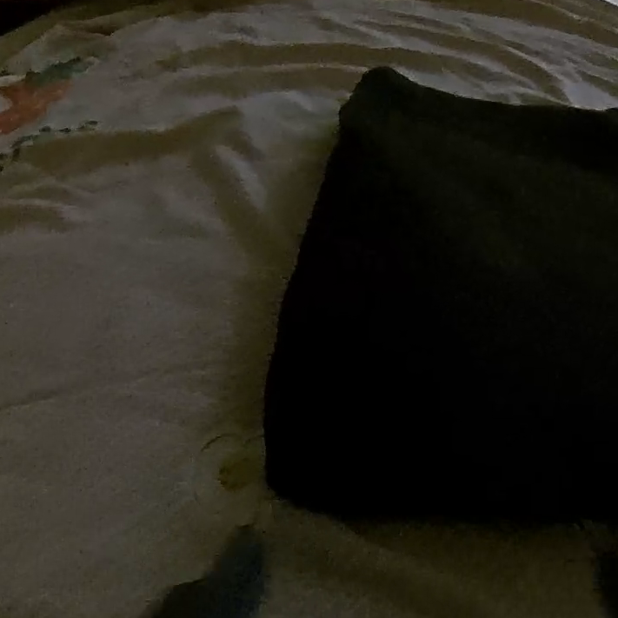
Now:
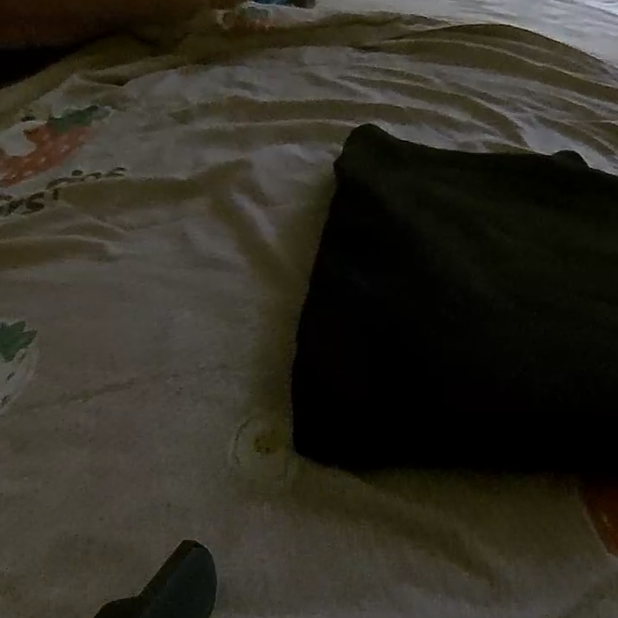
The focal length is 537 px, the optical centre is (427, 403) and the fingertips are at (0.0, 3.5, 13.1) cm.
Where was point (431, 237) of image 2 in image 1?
[456, 199]
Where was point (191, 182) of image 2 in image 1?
[170, 135]
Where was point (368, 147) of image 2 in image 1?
[381, 93]
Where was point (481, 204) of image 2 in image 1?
[513, 165]
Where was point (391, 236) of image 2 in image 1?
[405, 197]
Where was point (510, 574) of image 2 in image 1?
out of view
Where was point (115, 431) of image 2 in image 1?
[47, 451]
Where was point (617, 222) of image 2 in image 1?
out of view
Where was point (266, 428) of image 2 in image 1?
[236, 451]
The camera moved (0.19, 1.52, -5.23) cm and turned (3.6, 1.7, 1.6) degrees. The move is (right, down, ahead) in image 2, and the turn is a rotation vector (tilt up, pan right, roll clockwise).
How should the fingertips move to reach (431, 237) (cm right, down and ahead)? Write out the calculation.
Same point in image 1: (456, 199)
Lens distortion: small
Corrected for the turn = (456, 199) rotated by (-3.6, -1.7, -1.6) degrees = (434, 236)
Shift in x = 434 - 431 = 3 px, too small to triangulate
Estimated depth ~ 24.8 cm
Right of the camera ~ 0.2 cm
Down from the camera ~ -7.9 cm
Offset = (right, down, depth) - fingertips = (0.2, -7.9, 24.8) - (0.0, 3.5, 13.1) = (0.2, -11.4, 11.7) cm
Would the fingertips close on that exact spot? no
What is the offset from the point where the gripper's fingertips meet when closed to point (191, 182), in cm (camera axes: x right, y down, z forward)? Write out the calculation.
Same point in image 1: (170, 135)
Lens distortion: too large to triangulate
Estimated depth ~ 27.0 cm
Right of the camera ~ -13.6 cm
Down from the camera ~ -12.7 cm
Offset = (right, down, depth) - fingertips = (-13.6, -12.7, 27.0) - (0.0, 3.5, 13.1) = (-13.6, -16.2, 13.9) cm
Would the fingertips close on that exact spot? no
